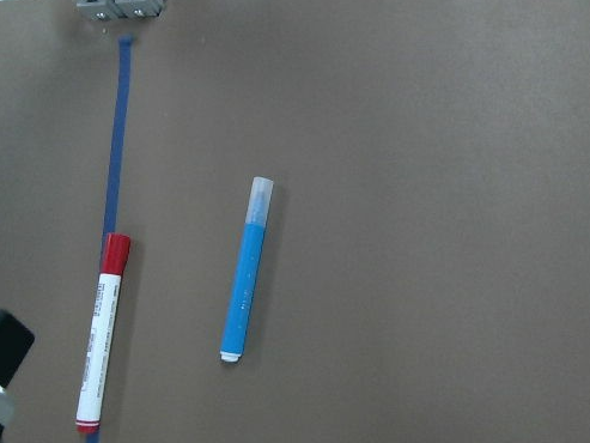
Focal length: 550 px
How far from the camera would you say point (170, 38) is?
46.1 cm.
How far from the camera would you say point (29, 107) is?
47.7 cm.
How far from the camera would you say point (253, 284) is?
39.5 cm.
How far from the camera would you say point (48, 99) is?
47.4 cm.
